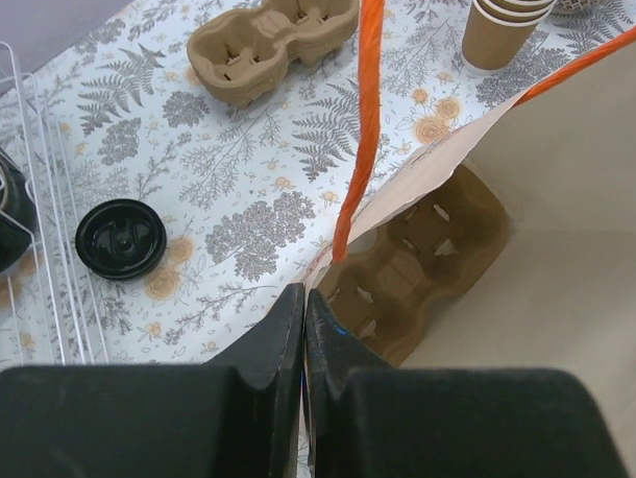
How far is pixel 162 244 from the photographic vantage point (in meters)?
0.438

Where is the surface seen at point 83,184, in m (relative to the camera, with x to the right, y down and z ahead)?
(-0.288, -0.067, 0.494)

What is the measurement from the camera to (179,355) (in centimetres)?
42.1

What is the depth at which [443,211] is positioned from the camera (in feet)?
1.284

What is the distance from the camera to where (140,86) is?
1.783 ft

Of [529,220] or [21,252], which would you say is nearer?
[529,220]

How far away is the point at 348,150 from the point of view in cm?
50.1

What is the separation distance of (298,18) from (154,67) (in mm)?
206

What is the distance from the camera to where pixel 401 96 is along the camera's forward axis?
527 mm

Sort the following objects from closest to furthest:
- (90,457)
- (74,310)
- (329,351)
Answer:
(90,457) → (329,351) → (74,310)

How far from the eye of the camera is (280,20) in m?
0.486

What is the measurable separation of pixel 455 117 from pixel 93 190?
45.5 cm

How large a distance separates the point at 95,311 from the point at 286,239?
0.218 m

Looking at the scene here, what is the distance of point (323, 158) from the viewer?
1.635 ft

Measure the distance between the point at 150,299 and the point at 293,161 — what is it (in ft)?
0.751

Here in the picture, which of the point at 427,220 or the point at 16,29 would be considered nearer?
the point at 427,220

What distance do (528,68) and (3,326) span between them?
705mm

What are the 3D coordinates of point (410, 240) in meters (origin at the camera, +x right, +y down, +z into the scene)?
(0.087, 0.002, 0.387)

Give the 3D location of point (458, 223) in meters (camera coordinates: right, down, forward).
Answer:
(0.131, -0.014, 0.385)

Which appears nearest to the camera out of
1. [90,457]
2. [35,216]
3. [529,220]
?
[90,457]

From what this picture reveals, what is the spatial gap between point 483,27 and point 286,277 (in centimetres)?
36.1

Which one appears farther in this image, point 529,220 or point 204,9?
point 204,9

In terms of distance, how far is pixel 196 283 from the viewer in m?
0.447
